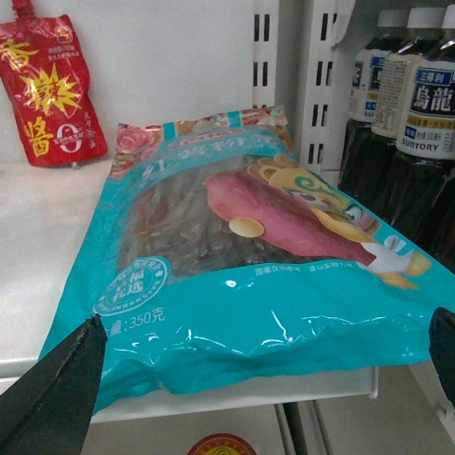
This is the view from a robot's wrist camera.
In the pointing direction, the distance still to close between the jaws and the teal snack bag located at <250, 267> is 9.0 cm.
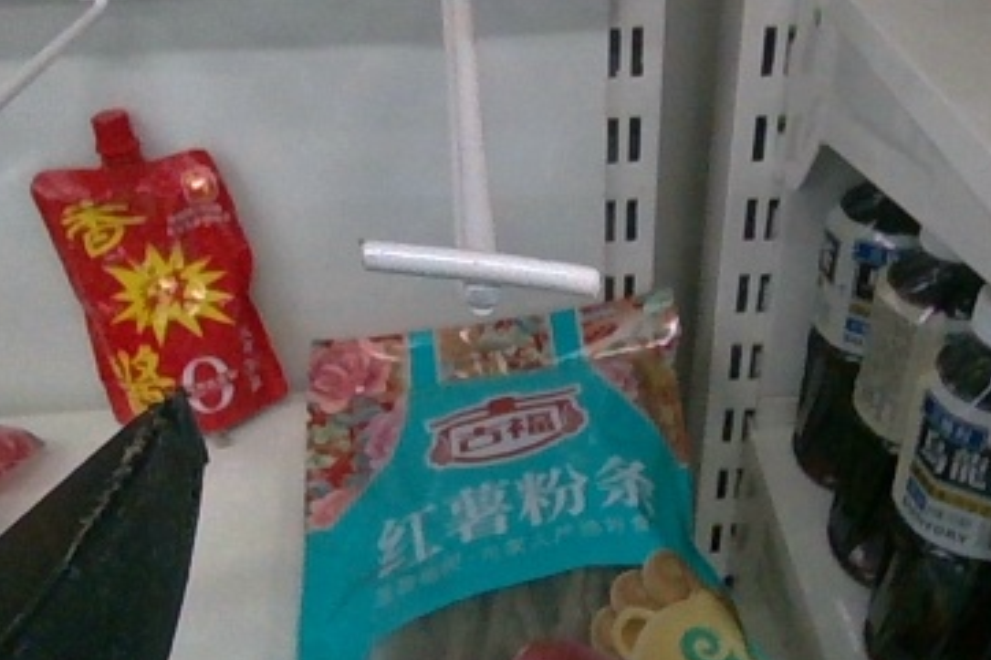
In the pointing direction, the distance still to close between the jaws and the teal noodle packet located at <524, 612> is 21.0 cm.
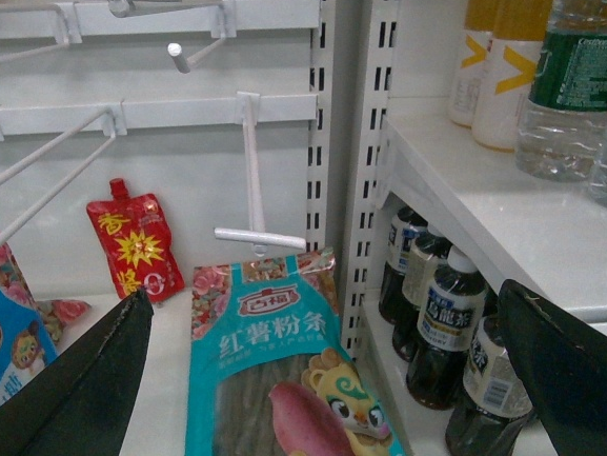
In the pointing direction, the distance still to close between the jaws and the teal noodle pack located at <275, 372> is 21.0 cm.
